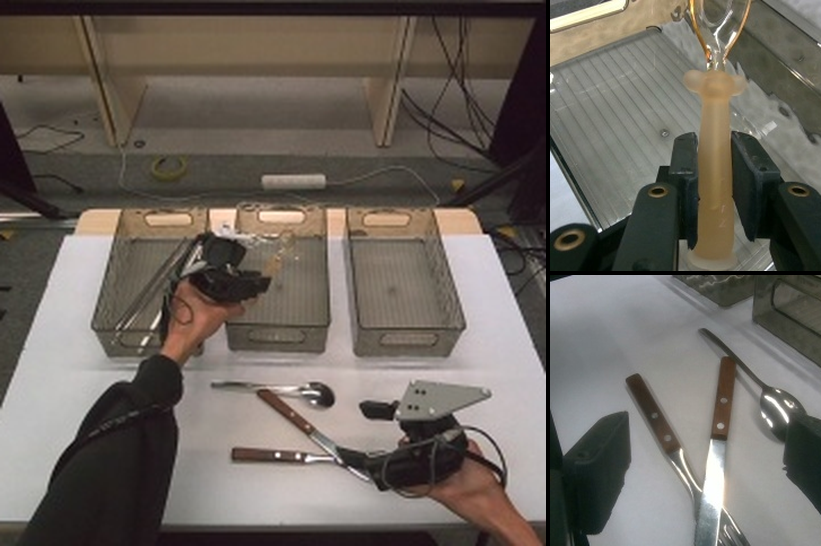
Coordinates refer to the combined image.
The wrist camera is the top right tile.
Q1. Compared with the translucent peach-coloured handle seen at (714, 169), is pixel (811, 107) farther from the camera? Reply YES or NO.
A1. YES

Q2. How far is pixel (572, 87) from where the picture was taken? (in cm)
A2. 23

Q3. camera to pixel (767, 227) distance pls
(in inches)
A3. 3

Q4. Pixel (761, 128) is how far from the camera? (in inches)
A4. 9

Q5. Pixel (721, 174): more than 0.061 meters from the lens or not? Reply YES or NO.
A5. YES

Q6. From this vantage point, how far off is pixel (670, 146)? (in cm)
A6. 21

